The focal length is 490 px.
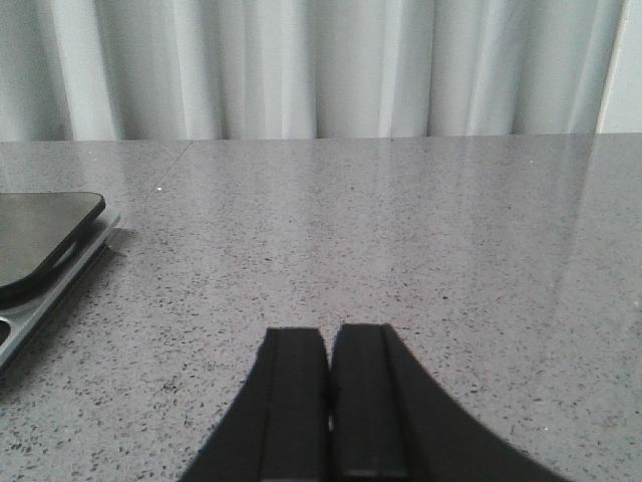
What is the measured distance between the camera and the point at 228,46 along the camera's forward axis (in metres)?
0.67

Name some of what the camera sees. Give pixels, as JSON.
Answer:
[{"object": "scale", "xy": [39, 241]}]

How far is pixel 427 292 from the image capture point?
318mm

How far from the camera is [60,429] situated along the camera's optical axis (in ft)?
0.71

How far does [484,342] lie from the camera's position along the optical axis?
10.67 inches

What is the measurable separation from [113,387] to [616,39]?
716 mm

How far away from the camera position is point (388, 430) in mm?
79

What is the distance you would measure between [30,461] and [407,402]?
0.19 m

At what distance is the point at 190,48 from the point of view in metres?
0.64

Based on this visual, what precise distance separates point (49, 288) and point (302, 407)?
0.812 feet

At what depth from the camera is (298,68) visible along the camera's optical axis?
660 millimetres

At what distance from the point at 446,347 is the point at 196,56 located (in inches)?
20.92

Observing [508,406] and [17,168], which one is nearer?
[508,406]

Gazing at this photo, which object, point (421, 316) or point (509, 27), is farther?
point (509, 27)

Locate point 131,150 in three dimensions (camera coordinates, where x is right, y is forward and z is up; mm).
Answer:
(-237, 633, 101)

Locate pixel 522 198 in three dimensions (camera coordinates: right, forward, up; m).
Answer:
(0.194, 0.471, 0.030)

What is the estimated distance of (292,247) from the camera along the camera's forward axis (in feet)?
1.24

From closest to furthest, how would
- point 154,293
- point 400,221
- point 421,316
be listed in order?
point 421,316, point 154,293, point 400,221
